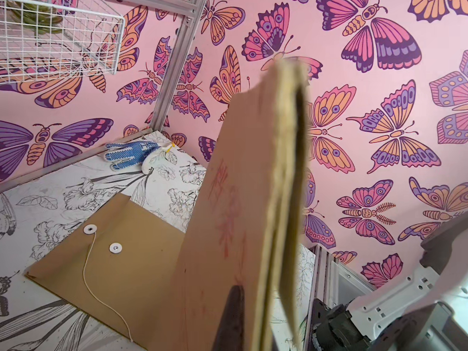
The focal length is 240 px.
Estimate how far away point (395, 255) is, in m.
0.767
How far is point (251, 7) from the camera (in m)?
0.662
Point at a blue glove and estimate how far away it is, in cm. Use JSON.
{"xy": [126, 154], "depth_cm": 70.0}
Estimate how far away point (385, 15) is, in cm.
56.5
